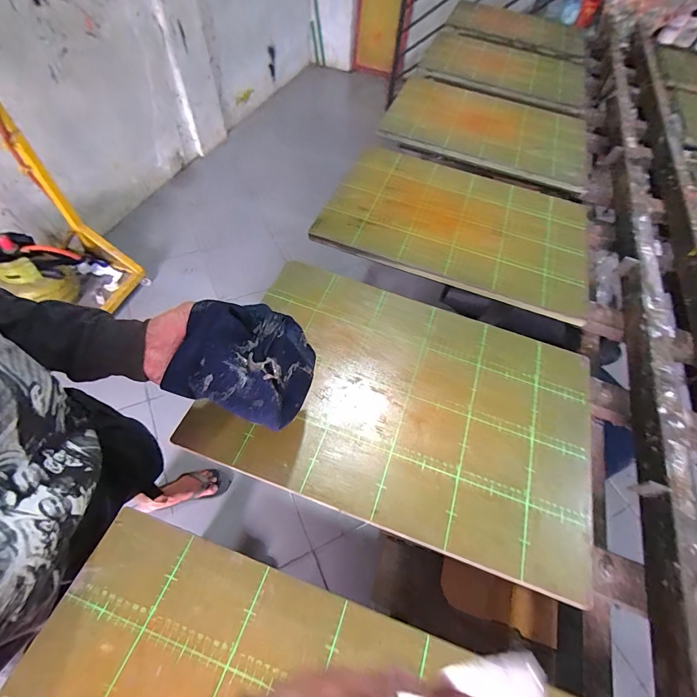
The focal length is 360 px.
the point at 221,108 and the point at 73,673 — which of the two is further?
the point at 221,108

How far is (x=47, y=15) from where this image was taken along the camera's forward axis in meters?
1.294

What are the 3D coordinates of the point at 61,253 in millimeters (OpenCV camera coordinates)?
(-1111, -365, 1422)

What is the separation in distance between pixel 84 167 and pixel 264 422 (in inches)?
72.91

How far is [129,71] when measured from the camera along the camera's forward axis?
1613mm

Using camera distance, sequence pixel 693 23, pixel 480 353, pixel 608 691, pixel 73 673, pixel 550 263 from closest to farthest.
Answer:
pixel 73 673 → pixel 608 691 → pixel 480 353 → pixel 550 263 → pixel 693 23

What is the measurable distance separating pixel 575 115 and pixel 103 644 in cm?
157.3

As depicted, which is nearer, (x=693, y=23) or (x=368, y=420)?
(x=368, y=420)

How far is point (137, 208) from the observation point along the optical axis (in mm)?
1862

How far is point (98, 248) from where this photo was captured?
1.576 metres

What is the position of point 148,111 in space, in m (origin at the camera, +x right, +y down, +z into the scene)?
(-0.959, -1.138, 1.760)

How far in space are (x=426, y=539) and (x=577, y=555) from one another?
203mm

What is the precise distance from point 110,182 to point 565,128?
1887 mm

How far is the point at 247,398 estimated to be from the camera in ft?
1.251

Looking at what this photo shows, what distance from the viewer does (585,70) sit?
131.0 centimetres

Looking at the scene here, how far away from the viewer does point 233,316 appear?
0.425 metres

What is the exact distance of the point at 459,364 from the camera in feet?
2.024

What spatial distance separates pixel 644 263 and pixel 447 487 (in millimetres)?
619

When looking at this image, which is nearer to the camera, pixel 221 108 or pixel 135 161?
pixel 135 161

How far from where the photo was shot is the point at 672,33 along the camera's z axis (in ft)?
5.828

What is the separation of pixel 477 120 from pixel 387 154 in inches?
13.61

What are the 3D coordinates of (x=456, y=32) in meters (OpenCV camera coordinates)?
(0.429, -1.241, 1.413)

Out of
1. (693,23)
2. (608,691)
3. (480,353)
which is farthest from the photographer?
(693,23)
